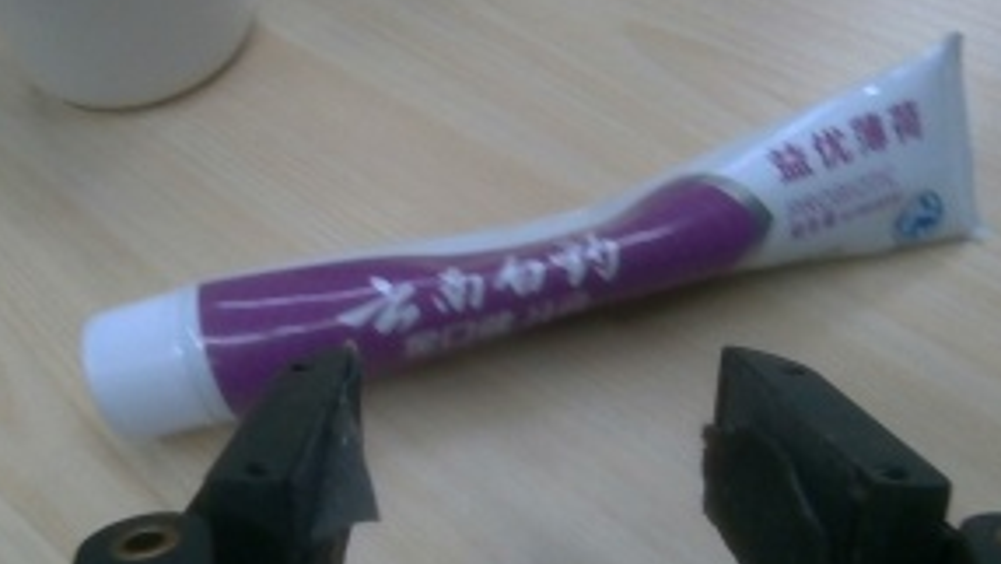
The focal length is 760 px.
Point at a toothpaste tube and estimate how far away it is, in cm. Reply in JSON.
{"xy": [848, 183], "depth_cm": 15.6}
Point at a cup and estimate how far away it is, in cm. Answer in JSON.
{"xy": [117, 8], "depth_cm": 19.3}
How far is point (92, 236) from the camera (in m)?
0.196
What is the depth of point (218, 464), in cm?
7.2
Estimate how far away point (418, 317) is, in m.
0.143
